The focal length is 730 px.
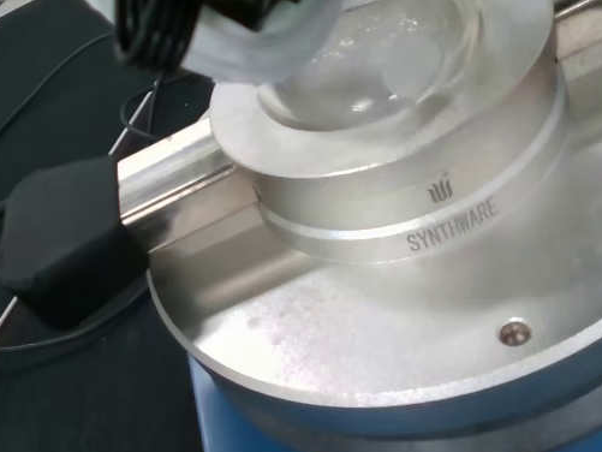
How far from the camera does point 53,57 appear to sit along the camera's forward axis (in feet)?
1.722

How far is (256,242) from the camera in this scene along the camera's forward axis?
0.575 feet

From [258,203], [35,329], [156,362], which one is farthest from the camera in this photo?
[35,329]

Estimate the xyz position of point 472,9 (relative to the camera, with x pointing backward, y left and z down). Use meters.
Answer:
(-0.157, -0.036, -0.045)

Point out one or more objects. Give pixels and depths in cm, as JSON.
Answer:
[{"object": "black knob", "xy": [60, 239], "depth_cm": 16.4}]

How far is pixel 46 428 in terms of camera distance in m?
0.287

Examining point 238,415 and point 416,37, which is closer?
point 416,37

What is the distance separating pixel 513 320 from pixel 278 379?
0.047 metres

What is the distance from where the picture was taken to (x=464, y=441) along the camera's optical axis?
148 millimetres

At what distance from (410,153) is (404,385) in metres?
0.043

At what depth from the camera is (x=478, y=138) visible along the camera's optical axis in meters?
0.141

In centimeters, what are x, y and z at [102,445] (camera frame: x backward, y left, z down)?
(-27.0, 7.3, 8.1)

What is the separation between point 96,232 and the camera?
0.533 ft

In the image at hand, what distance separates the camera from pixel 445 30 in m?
0.157

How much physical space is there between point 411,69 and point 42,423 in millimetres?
214

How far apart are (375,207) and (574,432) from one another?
0.059m

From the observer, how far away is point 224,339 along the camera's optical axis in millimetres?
159

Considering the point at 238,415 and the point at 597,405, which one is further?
the point at 238,415
